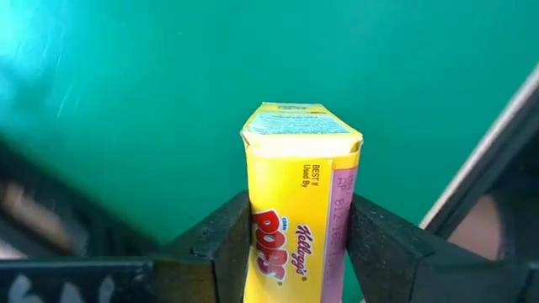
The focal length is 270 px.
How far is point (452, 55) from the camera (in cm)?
21.0
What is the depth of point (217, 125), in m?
0.227
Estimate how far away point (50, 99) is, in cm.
23.0
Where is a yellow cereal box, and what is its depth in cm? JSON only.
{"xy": [301, 143], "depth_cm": 8.2}
